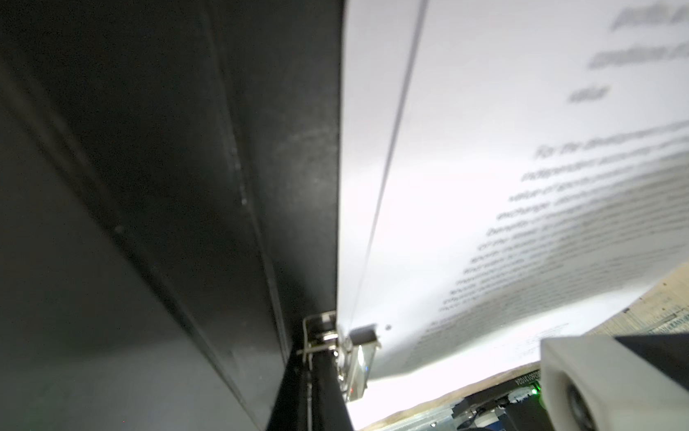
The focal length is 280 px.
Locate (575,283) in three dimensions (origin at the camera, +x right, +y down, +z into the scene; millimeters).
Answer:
(102, 28, 134)

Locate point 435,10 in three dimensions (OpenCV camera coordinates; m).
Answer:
(0.012, -0.025, 0.036)

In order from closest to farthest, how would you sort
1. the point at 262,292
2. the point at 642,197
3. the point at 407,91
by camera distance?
the point at 407,91 < the point at 262,292 < the point at 642,197

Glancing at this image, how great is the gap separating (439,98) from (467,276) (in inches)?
2.58

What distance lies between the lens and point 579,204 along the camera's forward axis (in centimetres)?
8.0

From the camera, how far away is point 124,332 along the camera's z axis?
0.191 ft

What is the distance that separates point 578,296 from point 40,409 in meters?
0.212

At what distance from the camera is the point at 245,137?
0.040 metres

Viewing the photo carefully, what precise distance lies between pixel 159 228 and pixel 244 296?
26mm

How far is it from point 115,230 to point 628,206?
0.131 meters

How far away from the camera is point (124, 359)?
6.4 cm

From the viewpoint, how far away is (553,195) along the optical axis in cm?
7.3

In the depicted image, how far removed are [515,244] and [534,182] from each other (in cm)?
2.6

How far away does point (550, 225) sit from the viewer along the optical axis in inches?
3.33

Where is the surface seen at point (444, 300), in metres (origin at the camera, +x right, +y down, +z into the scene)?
(0.034, 0.027, 0.102)

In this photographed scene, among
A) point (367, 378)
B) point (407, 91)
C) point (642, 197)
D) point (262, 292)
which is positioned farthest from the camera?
point (367, 378)

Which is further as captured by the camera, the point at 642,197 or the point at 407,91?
the point at 642,197

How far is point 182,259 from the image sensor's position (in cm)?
5.1

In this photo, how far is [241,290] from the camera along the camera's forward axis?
0.063 m

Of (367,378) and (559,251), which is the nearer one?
(559,251)

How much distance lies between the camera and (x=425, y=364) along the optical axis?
0.158 metres

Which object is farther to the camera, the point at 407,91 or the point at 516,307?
the point at 516,307

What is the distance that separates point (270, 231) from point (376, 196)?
0.86 inches
